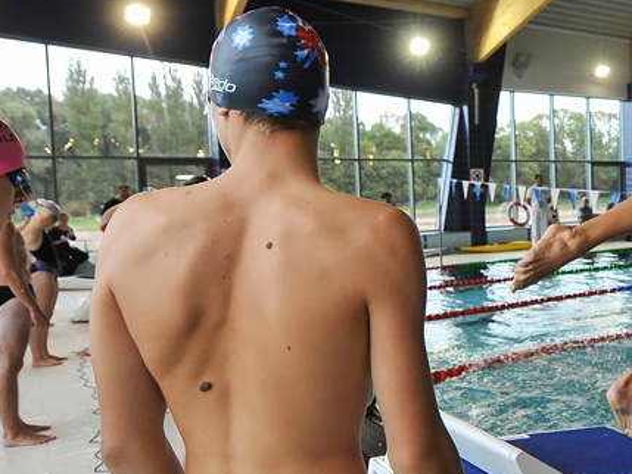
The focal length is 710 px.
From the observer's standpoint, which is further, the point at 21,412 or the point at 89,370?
the point at 89,370

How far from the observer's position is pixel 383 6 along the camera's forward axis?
14088 millimetres

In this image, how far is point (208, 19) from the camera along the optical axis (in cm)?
1299

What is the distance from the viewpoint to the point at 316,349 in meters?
0.93

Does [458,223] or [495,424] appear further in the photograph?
[458,223]

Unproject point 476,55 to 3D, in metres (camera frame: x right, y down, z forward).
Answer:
(3.41, -3.83, 14.68)

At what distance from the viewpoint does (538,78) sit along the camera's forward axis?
53.3 feet

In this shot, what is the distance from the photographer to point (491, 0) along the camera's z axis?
14.0 metres

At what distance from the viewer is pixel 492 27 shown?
14022 mm

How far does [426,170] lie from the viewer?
15.5 meters

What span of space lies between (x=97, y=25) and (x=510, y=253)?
862 cm

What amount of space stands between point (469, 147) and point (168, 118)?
6239 millimetres

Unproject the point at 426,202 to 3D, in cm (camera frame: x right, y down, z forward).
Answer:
(250, -77, 1564)

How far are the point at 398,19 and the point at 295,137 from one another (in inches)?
558

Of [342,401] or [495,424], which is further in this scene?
[495,424]

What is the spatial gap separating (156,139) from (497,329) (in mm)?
8315

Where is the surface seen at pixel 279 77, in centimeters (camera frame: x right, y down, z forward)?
(-4, -21, 98)

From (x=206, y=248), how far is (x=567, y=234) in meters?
1.72

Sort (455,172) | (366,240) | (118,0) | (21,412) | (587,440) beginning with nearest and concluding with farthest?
(366,240) < (587,440) < (21,412) < (118,0) < (455,172)

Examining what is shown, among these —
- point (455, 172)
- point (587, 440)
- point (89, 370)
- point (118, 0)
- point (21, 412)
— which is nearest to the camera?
point (587, 440)

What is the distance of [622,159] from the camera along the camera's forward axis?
58.1 ft

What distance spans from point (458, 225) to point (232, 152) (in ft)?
48.7

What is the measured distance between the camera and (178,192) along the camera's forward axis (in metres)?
1.02
